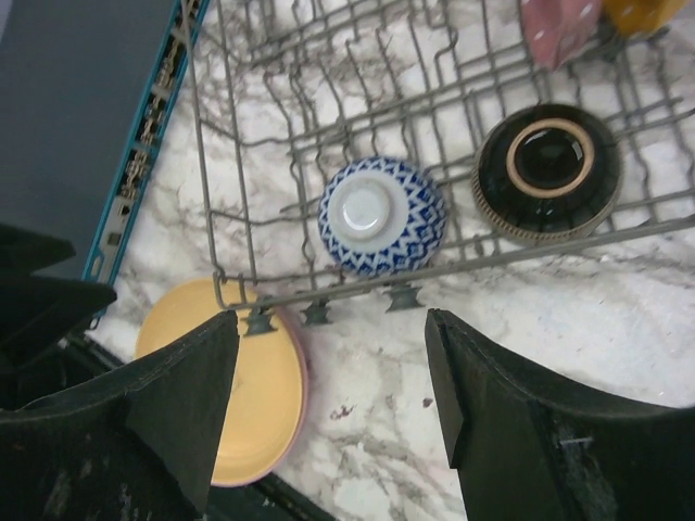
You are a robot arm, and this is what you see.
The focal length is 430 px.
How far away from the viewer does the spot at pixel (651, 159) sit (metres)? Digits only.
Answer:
0.324
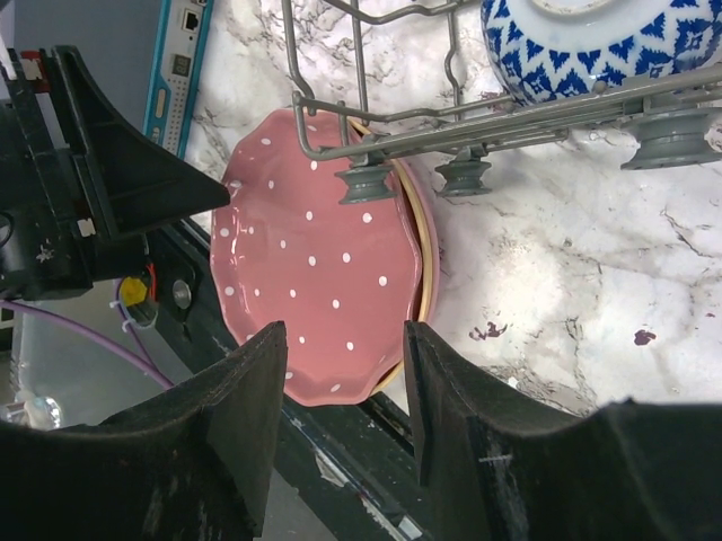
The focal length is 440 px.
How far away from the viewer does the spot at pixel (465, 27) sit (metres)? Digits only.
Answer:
0.252
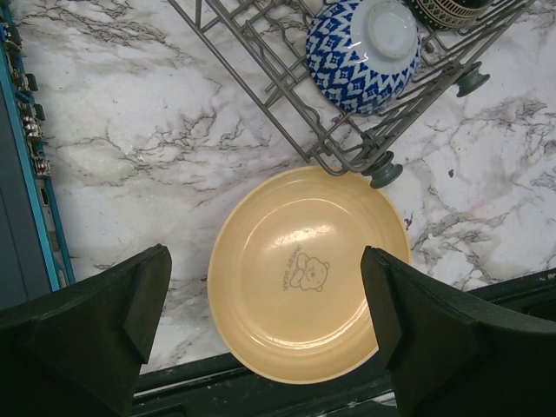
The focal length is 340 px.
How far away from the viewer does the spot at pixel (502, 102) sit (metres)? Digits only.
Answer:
0.407
